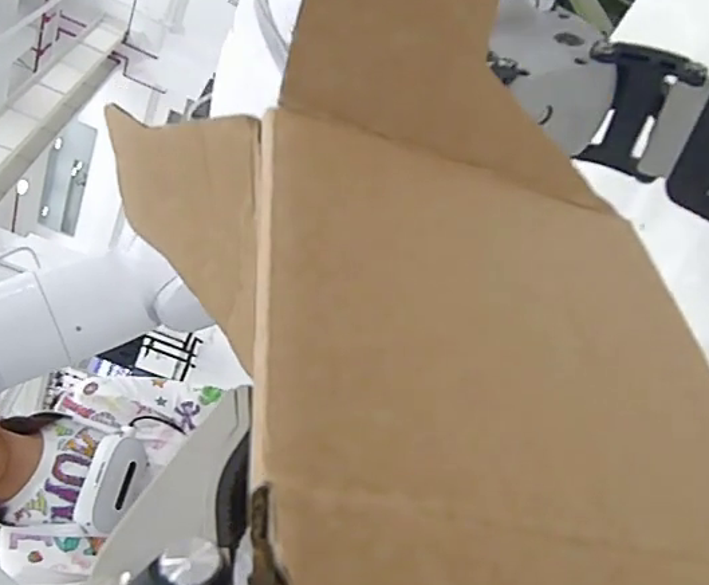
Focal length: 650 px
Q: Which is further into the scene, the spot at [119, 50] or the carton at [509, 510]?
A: the spot at [119, 50]
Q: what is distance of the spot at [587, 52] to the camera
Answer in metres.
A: 0.269 m
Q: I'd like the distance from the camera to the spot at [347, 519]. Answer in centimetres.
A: 6.4 cm
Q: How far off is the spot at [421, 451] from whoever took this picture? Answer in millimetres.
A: 72 mm
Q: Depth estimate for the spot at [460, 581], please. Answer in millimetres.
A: 63 mm
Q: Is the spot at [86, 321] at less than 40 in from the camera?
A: yes
